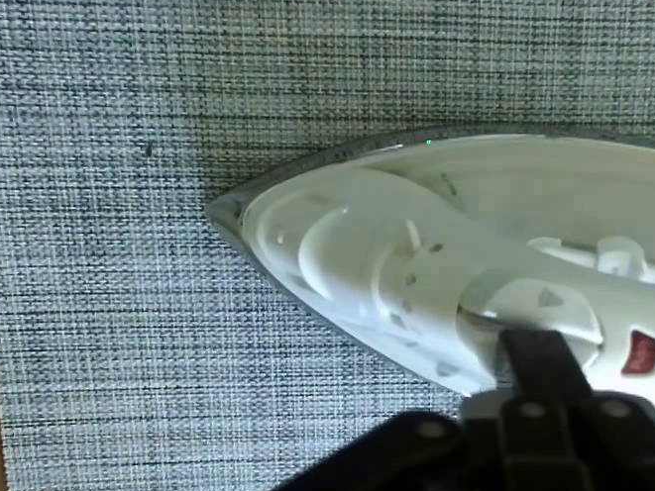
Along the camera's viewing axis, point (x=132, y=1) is 27.6 cm out.
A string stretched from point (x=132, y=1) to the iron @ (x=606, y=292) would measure 19.8 cm.
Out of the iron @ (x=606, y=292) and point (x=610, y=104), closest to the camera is the iron @ (x=606, y=292).
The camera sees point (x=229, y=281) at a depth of 29.2 cm.
